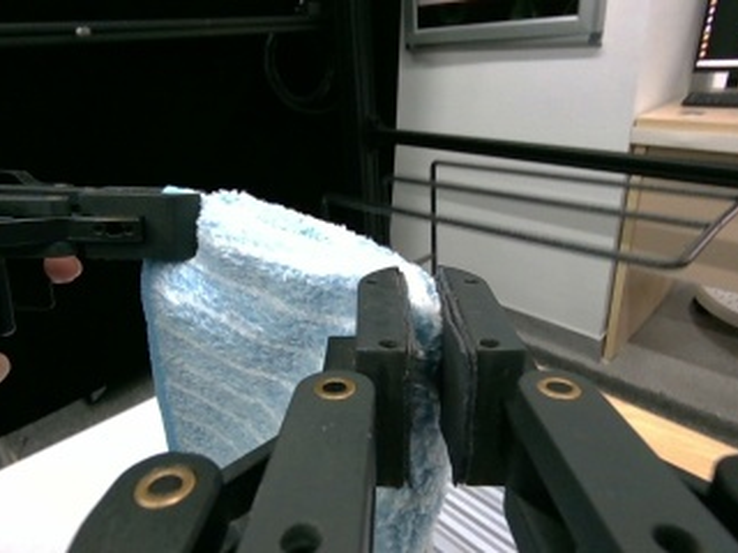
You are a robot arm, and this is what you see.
At what distance from the camera does the towel seen at column 257, row 335 appear? (in millimetres)
165 millimetres
At what distance from the camera does the surface at column 651, row 42 appear? (in millimetres)
1202 millimetres
At what distance from the camera does the surface at column 556, row 178 appear? (in millimetres)
1416 millimetres
At what distance from the camera does the surface at column 275, row 162 appear? (in millimetres)
1566 millimetres
